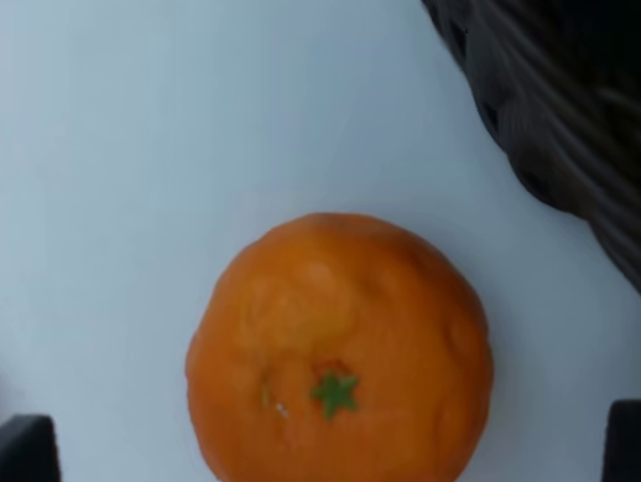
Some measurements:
### Between point (x=444, y=397) and point (x=3, y=338), what's the distance? Measure in inches.
Somewhere around 4.9 inches.

### Give me the depth of point (x=3, y=338). Measure in inches.
That's 8.1 inches.

### depth of point (x=258, y=208)
Measure in inches.
8.3 inches, roughly.

